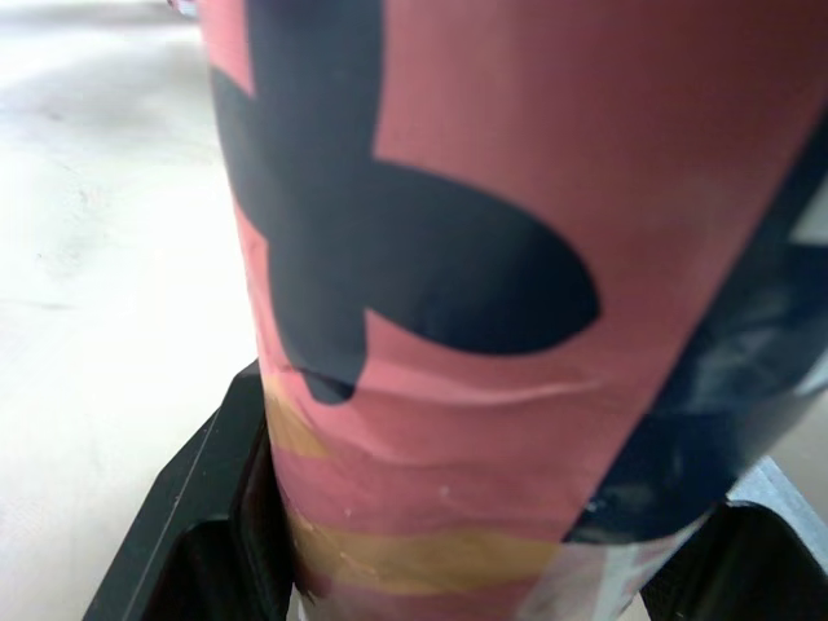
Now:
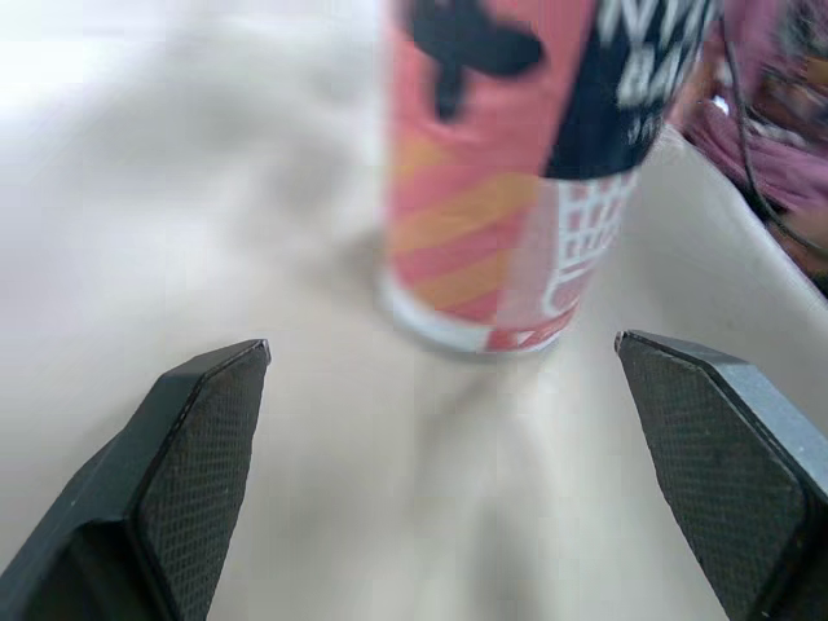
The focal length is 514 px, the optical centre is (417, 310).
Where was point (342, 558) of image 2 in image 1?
out of view
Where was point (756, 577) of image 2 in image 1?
on the gripper
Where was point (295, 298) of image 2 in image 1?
hidden
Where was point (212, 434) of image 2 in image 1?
on the gripper
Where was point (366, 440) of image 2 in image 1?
out of view
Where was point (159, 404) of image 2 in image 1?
on the gripper
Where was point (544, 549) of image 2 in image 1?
out of view
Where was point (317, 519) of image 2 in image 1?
out of view
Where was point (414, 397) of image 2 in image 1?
out of view
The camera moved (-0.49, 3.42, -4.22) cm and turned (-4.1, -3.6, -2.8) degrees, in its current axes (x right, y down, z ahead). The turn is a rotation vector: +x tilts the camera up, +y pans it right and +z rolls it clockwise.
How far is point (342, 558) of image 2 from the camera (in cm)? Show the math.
Same point in image 1: out of view, so can't triangulate
Depth ≈ 9.0 cm
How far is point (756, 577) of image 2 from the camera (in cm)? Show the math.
Same point in image 1: it moves with the camera, so can't triangulate
Depth ≈ 6.3 cm
